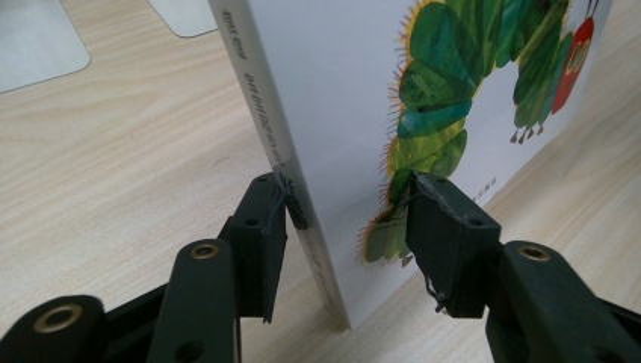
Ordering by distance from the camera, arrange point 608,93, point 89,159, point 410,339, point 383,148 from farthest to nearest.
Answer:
1. point 608,93
2. point 89,159
3. point 410,339
4. point 383,148

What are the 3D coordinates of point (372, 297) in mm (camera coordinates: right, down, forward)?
(20, 44, 125)

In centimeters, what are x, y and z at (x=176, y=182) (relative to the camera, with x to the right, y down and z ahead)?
(-6.9, 0.0, 15.6)

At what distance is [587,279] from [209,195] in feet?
0.60

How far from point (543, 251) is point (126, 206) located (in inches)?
6.12

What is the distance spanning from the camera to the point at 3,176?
148 millimetres

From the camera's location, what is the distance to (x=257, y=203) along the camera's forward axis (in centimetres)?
8.1

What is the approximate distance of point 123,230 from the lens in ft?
0.46

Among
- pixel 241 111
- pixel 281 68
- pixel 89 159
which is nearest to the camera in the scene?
pixel 281 68

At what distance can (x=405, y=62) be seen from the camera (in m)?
0.08

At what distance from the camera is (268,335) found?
126 mm

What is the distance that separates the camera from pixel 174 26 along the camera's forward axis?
0.707 feet

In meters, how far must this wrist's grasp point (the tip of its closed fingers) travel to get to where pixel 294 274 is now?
0.05

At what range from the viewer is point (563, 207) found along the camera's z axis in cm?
17.4

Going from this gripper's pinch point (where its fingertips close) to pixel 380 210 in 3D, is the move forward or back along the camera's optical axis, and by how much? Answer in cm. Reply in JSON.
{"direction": "back", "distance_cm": 1.9}

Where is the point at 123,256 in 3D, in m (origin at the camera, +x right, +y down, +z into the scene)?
(-0.082, 0.031, 0.135)

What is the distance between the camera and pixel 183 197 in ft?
0.50

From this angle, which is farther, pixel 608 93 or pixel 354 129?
pixel 608 93

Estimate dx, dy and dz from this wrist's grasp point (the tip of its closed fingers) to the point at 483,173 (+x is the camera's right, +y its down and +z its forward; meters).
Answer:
(0.064, -0.011, 0.034)

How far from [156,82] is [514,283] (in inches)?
7.80

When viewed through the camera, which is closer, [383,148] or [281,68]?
[281,68]

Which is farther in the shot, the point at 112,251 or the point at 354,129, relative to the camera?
the point at 112,251

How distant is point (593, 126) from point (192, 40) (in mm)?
265

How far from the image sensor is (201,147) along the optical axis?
0.17 metres

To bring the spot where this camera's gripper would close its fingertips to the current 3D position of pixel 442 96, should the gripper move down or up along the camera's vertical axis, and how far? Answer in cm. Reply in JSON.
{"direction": "up", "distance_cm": 3.1}

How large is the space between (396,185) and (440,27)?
0.04 m
